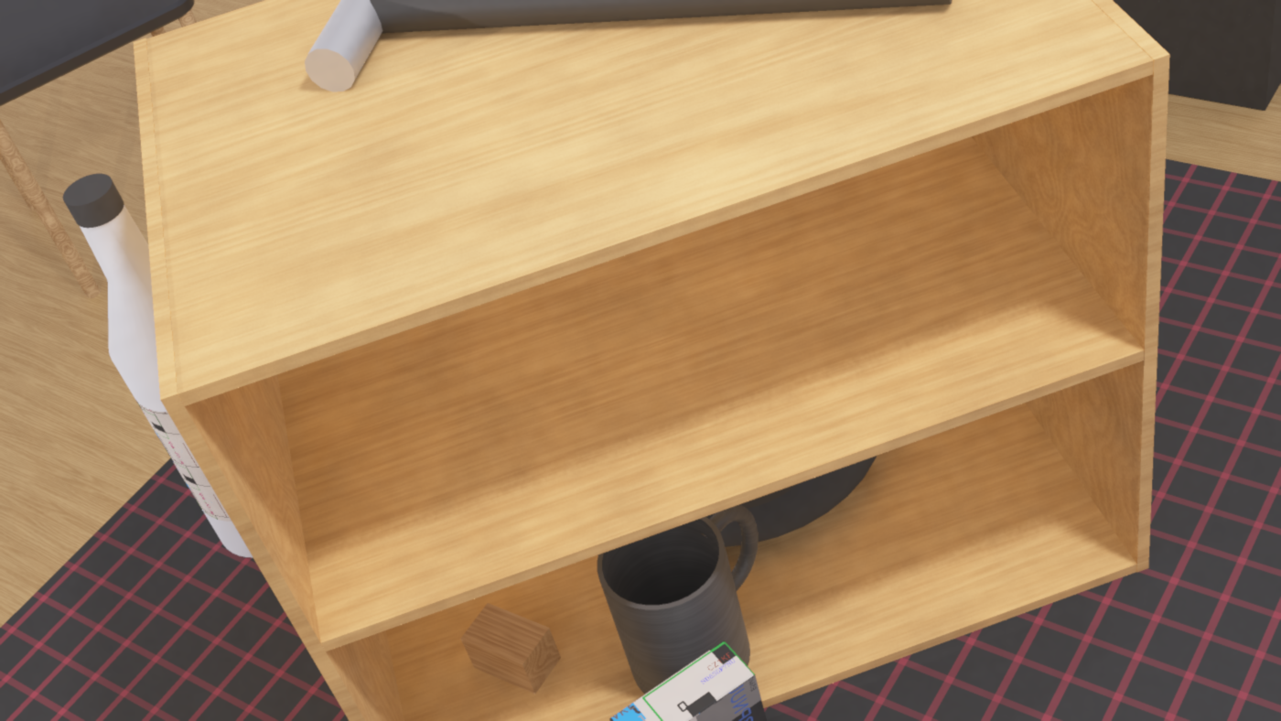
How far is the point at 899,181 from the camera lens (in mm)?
957

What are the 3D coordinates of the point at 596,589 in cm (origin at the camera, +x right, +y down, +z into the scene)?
(-2.9, 14.8, 101.1)

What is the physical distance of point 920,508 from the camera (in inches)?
39.60

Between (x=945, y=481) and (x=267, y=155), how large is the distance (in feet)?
1.592

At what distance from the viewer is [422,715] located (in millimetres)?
967

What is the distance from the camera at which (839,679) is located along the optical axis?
0.934 meters

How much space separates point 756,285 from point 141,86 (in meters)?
0.361

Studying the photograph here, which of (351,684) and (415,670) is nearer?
(351,684)

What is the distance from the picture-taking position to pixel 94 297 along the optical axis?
2.976 m

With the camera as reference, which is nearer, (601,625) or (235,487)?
(235,487)

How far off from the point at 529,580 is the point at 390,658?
102mm

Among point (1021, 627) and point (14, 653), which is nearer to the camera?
point (1021, 627)

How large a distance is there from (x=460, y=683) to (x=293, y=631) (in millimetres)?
138

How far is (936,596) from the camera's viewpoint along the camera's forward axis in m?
0.955

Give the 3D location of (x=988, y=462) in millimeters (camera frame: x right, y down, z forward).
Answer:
(227, 66, 1022)

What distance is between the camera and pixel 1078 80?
0.696 m

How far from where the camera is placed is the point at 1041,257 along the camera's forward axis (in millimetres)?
884
